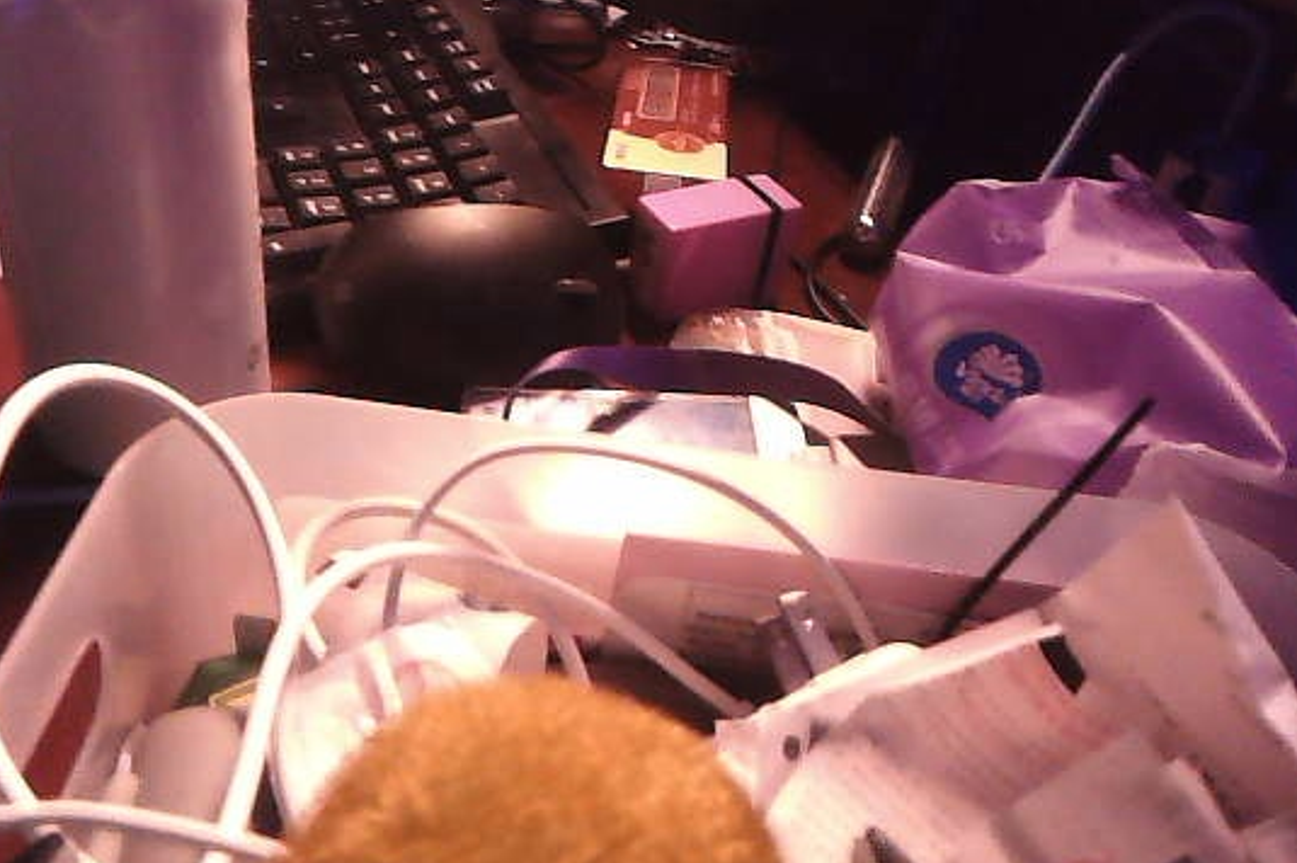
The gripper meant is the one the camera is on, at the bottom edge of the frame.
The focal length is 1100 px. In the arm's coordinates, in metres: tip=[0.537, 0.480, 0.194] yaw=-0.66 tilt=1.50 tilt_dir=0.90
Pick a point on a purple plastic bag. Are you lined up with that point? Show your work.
Purple plastic bag: pixel (1055, 301)
Where the gripper would land if it went straight down: (468, 847)
Offset right in the picture ≈ 0.134 m
Offset up in the picture ≈ 0.193 m
Picture right, in the arm's axes = (cos(yaw), sin(yaw)) = (cos(-0.66), sin(-0.66)) = (0.790, -0.613)
Picture up, in the arm's axes = (-sin(yaw), cos(yaw)) = (0.613, 0.790)
Move = offset right × picture right + offset up × picture up = 0.134 × (0.790, -0.613) + 0.193 × (0.613, 0.790) = (0.224, 0.070) m
Goal = tip + move = (0.537, 0.480) + (0.224, 0.070) = (0.761, 0.550) m
Length of the move = √(0.224² + 0.070²) = 0.235 m
Lined up (within 0.02 m)? 0.235 ≥ 0.02, so no
